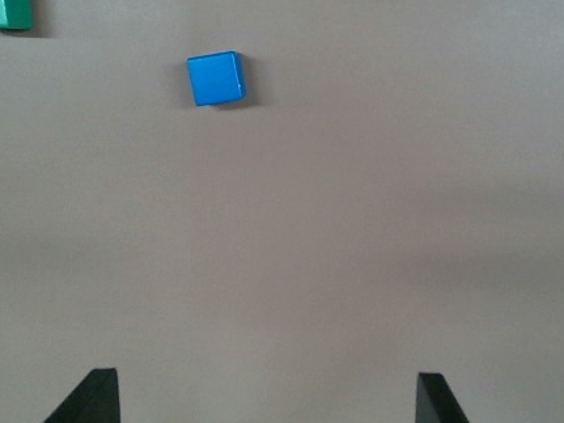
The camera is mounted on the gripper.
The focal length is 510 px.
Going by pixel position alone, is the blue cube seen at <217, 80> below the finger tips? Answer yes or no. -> no
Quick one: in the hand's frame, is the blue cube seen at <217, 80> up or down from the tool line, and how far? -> 140 millimetres up
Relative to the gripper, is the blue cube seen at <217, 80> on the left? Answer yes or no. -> yes
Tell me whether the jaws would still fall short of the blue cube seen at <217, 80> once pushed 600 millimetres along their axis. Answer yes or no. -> no
